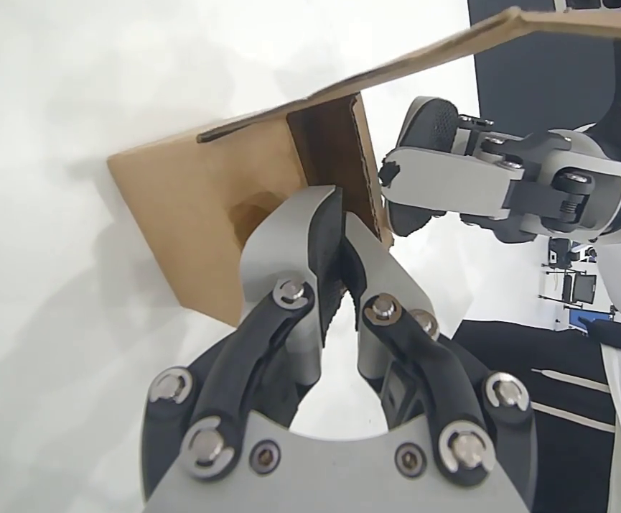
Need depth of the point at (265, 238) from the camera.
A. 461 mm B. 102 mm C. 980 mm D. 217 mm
B
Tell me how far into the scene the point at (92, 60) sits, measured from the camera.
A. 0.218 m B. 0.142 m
B
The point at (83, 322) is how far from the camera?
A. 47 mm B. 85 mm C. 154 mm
C
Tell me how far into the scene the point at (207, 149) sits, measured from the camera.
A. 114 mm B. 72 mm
A
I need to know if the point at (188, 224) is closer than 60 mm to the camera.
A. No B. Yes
A
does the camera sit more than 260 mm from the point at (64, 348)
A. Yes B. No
B
